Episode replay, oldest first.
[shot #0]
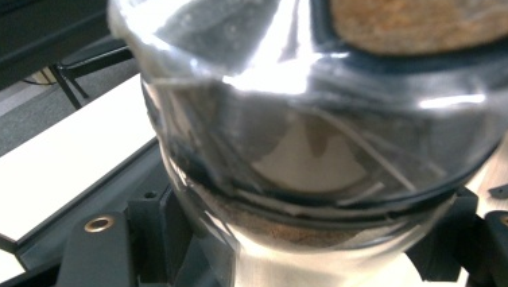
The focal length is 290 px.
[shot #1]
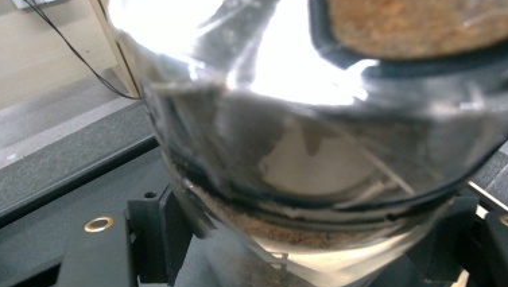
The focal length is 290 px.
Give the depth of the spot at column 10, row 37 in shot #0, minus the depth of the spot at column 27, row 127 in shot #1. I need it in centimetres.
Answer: -121.2 cm
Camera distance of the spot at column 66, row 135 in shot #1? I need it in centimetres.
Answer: 138.0 cm
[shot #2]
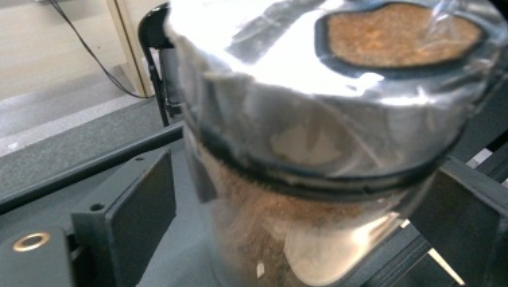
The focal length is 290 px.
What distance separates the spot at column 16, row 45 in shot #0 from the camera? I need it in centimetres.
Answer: 20.2 cm
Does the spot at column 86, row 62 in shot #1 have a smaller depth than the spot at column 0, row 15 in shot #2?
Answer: no
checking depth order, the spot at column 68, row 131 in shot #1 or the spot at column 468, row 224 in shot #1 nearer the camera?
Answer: the spot at column 468, row 224 in shot #1
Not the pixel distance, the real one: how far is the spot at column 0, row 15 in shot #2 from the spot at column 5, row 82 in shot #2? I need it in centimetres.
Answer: 27.6 cm
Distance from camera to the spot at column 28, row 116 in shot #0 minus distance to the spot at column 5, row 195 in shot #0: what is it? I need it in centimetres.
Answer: 88.9 cm
